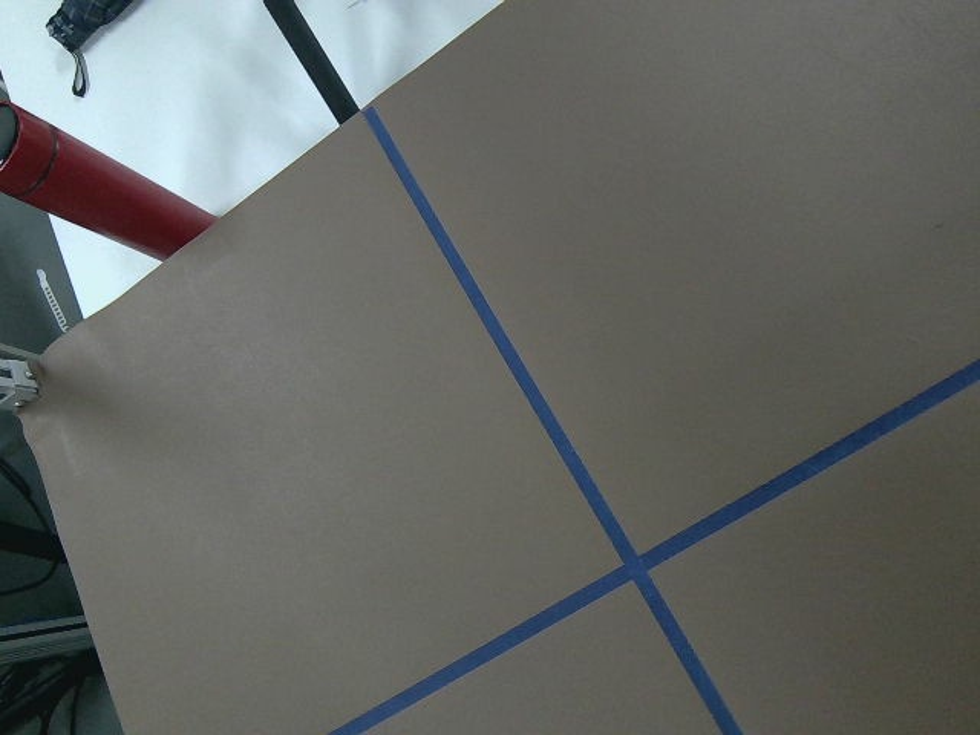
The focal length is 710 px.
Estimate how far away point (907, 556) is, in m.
0.392
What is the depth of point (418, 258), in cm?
52.5
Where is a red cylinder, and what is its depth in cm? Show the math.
Location: (52, 172)
Edges: (74, 223), (109, 158)
Size in pixels = √((109 - 74)² + (223 - 158)²) = 74 px
True size ≈ 6.0 cm
Depth = focal length · true size / size in pixels = 710 · 6.0 / 74 = 57.6 cm
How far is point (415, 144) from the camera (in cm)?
54.4
